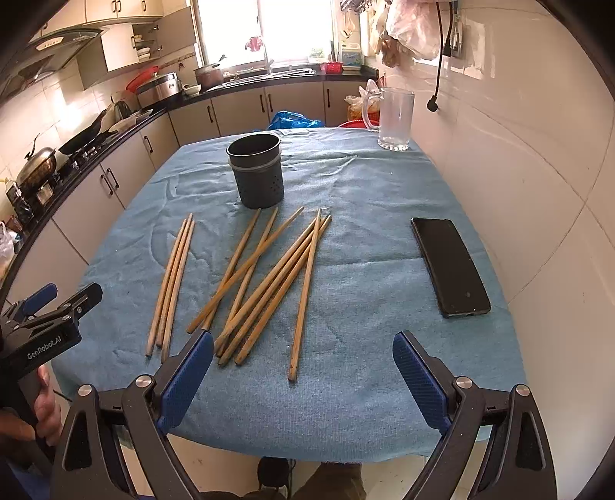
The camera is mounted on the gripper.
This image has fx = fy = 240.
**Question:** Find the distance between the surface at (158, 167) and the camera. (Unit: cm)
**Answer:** Approx. 123.5 centimetres.

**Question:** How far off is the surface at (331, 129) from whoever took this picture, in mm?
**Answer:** Approx. 573 millimetres.

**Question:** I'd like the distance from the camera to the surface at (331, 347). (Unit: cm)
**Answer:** Approx. 22.1 centimetres.

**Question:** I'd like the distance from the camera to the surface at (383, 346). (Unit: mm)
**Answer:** Approx. 216 millimetres.

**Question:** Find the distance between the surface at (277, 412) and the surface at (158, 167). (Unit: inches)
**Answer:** Approx. 63.0 inches.

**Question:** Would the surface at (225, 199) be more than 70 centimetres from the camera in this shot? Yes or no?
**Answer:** No.

